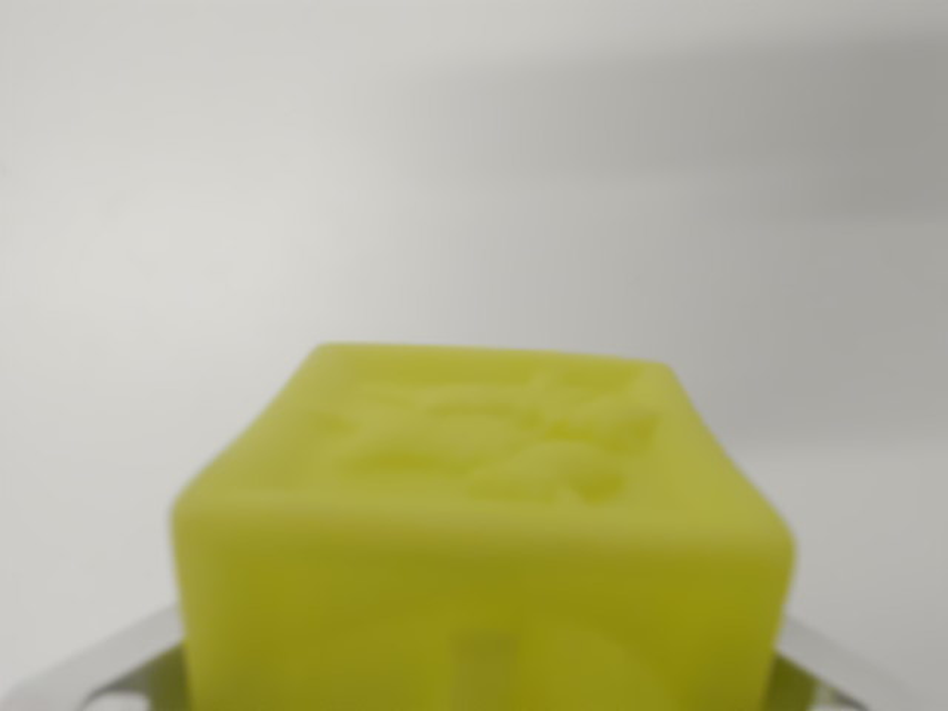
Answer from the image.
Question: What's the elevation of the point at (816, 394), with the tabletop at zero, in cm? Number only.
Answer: 0.0

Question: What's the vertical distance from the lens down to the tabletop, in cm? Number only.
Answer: 35.9

